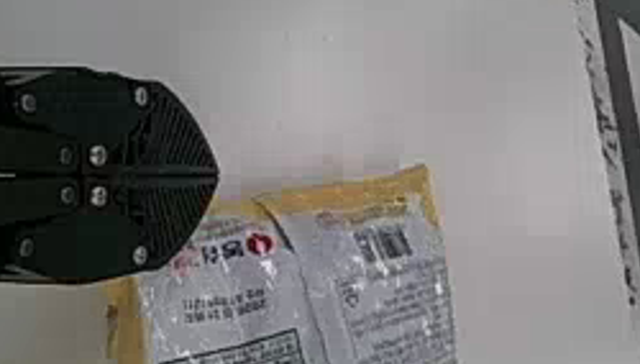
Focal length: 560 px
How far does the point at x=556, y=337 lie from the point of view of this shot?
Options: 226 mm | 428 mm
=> 428 mm
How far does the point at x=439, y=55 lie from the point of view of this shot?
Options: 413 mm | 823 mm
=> 413 mm
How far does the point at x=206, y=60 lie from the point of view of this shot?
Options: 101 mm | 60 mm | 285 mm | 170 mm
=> 285 mm
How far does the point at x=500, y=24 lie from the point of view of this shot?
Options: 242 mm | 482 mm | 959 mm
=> 482 mm
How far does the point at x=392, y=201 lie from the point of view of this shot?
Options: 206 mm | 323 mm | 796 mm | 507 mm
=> 323 mm
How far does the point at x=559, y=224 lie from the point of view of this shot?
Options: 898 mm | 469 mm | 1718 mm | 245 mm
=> 469 mm
